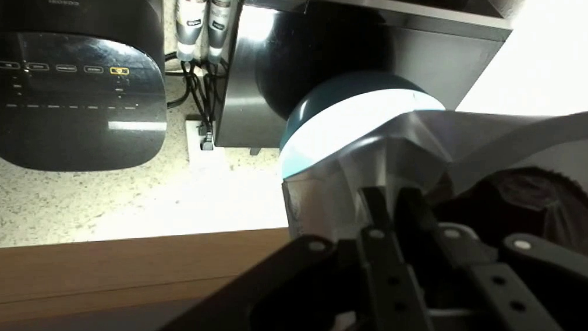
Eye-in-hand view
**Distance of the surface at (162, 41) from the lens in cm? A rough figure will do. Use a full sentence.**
From the viewpoint of this photo, the surface at (162, 41) is 68 cm away.

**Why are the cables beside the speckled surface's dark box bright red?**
The cables are not red; they are black.

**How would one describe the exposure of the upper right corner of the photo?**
Overexposed, nearly pure white.

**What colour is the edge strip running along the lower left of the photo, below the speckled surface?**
The strip is brown.

